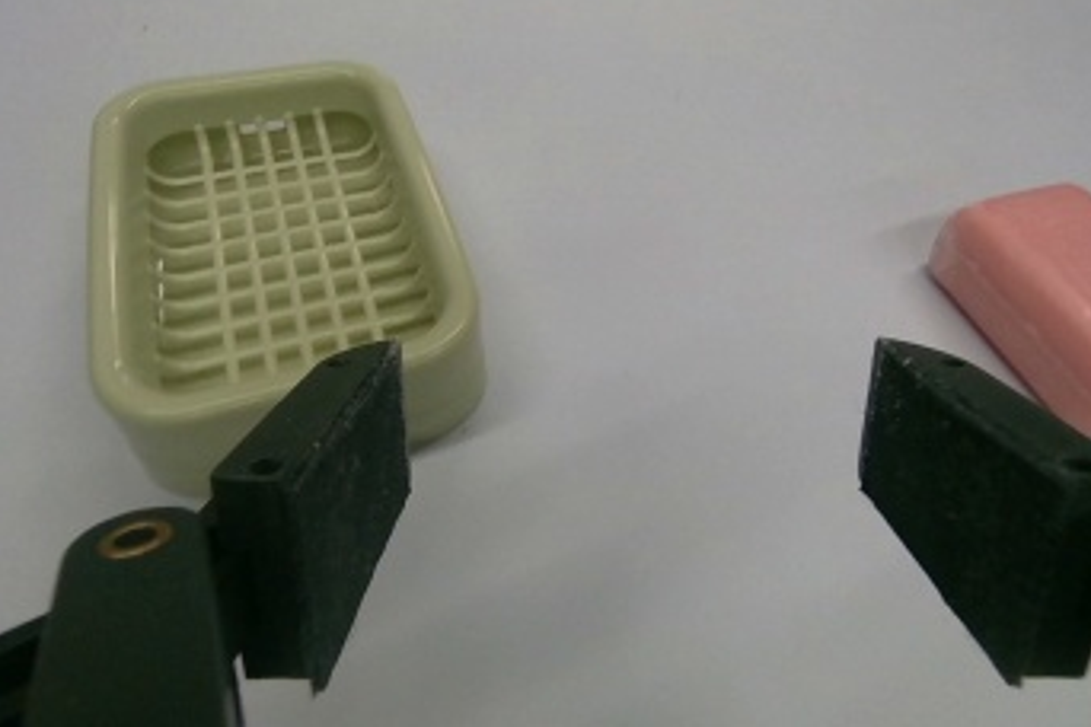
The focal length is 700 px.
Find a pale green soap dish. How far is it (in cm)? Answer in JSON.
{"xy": [275, 247], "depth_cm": 19.4}
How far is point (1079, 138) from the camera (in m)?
0.285
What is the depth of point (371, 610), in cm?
15.2
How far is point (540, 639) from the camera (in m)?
0.152
